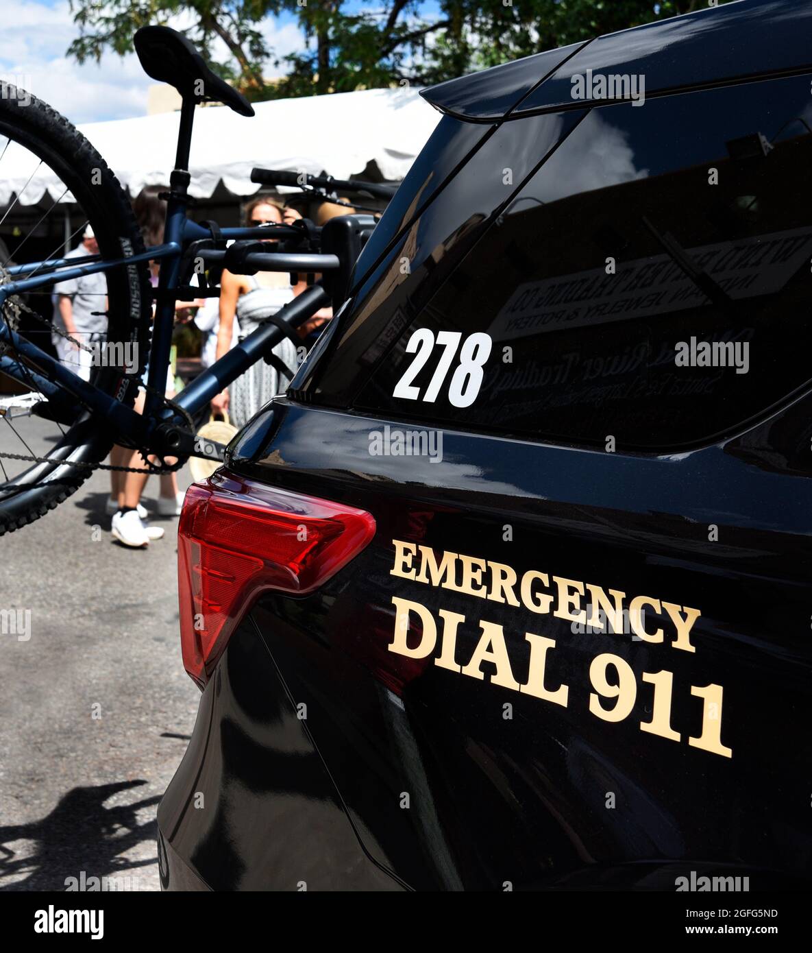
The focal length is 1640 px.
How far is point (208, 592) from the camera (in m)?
2.512
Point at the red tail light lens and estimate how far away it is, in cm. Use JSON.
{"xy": [252, 555], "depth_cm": 245.0}
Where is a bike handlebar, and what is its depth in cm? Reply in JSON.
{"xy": [320, 182], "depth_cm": 395.5}
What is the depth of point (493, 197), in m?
2.395
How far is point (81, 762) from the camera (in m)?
4.021
